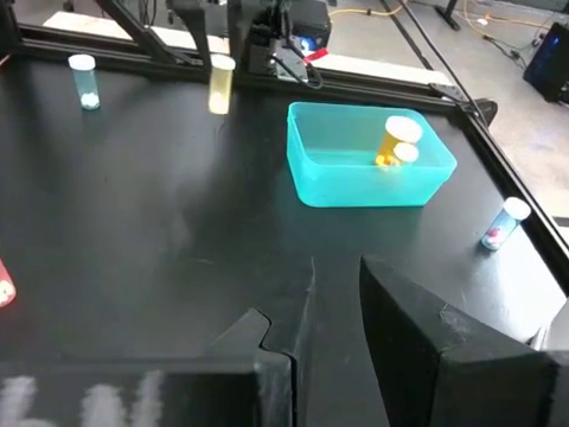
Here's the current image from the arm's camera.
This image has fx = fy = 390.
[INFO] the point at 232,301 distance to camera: 13in
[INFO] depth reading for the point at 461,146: 24in
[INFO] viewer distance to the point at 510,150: 88in
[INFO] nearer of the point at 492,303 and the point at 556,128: the point at 492,303
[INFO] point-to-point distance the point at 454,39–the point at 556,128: 59in
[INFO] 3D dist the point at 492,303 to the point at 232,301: 10in
